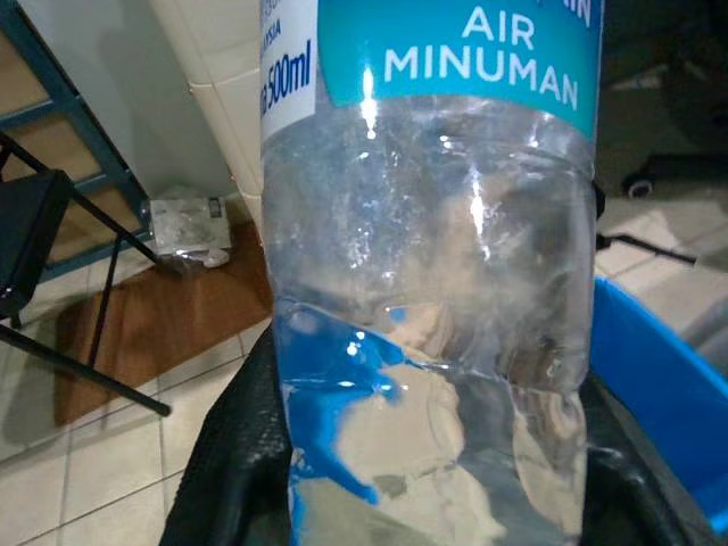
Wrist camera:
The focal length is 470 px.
what is distance of the surface at [688, 199] to the camera
Measure in cm. Tell me briefly.
The camera is 99.4 centimetres from the surface at [688, 199].
what is distance of the surface at [248, 420] to the camera
Measure in cm. Tell me briefly.
The camera is 6.2 centimetres from the surface at [248, 420].
what is distance of the surface at [191, 75] to the camera
Measure in cm. Tell me briefly.
The camera is 56.6 centimetres from the surface at [191, 75].
what is distance of the surface at [179, 201] to the camera
Measure in cm. Tell me briefly.
The camera is 110.5 centimetres from the surface at [179, 201].
